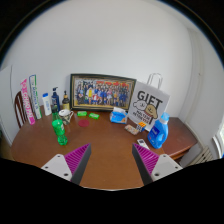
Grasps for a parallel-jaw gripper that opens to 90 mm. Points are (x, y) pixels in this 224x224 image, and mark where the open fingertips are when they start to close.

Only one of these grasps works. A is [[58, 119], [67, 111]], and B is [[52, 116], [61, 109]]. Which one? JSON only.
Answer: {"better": "B", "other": "misses"}

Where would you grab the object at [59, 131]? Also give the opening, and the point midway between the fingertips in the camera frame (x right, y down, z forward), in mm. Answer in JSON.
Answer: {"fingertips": [[50, 113], [59, 111]], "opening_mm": 45, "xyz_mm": [-279, 4, 361]}

